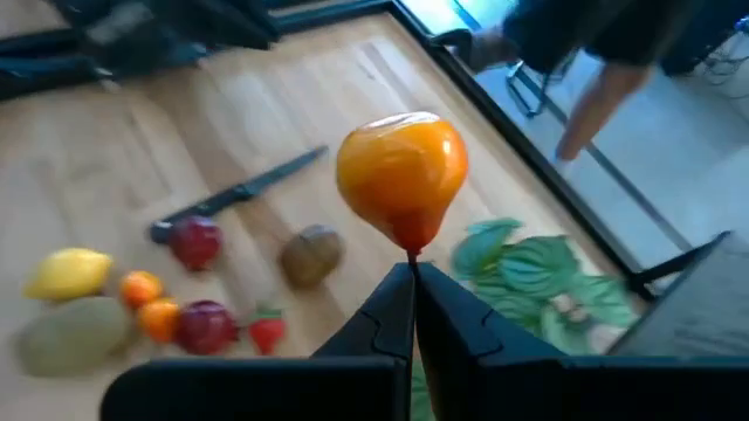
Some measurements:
the orange fruit at (159, 311)_width: 0.031 metres
the brown fruit at (313, 250) physical width: 0.062 metres
